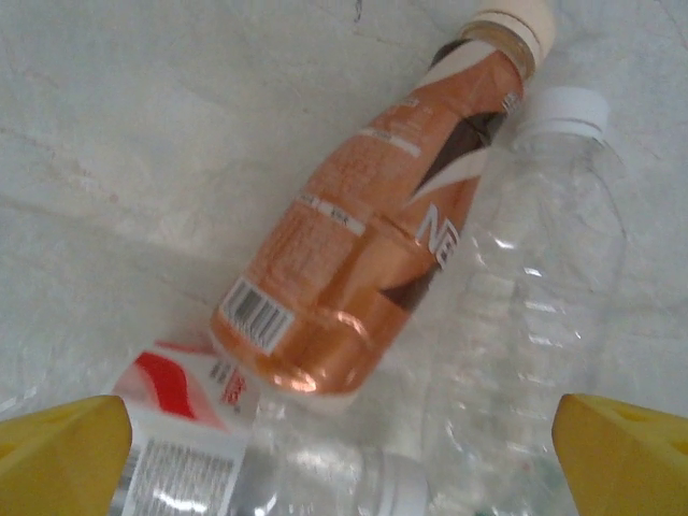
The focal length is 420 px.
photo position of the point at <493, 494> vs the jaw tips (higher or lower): lower
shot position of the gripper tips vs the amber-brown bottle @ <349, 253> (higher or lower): lower
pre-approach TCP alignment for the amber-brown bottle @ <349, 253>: 3 mm to the right; 19 mm up
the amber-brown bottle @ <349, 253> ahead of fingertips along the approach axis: 46 mm
